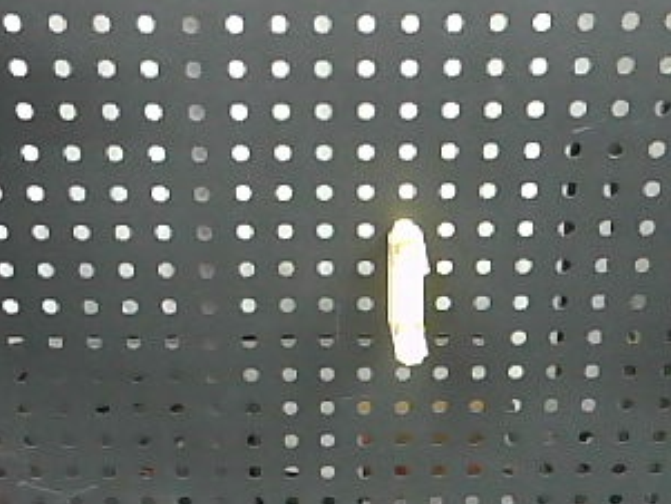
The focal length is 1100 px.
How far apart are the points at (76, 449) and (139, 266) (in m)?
0.090
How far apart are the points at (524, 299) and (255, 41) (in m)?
0.145
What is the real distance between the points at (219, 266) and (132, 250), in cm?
3.4
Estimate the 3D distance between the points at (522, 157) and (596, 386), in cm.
10.4
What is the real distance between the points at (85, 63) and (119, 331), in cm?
10.6
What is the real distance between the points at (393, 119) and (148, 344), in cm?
13.5
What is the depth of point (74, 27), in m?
0.394
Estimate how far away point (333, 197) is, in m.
0.425
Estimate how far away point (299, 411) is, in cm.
46.3
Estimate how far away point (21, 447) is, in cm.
47.0
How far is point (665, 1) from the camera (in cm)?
39.3
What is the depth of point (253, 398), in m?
0.460
